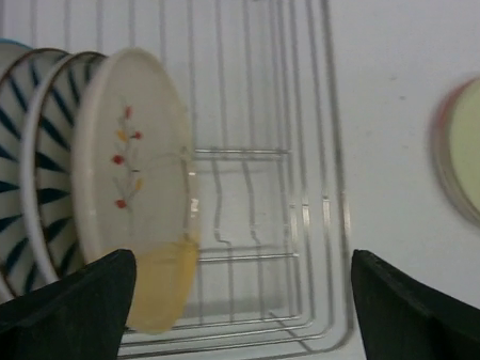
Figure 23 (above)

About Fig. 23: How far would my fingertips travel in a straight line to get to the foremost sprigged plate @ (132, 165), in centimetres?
~14.8 cm
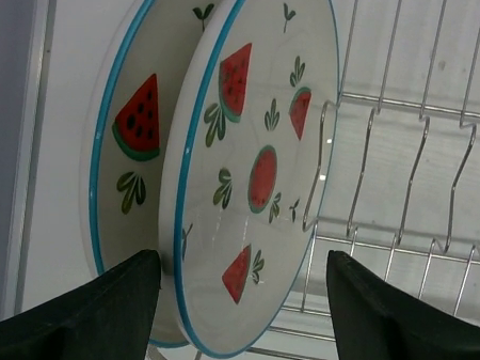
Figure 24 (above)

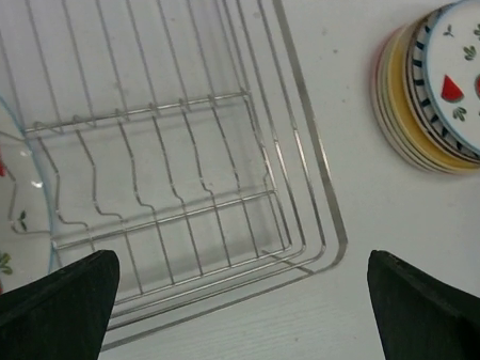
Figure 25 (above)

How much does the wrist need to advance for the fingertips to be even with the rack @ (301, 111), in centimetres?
~31.7 cm
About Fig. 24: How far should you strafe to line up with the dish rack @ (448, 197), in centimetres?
right by 15.8 cm
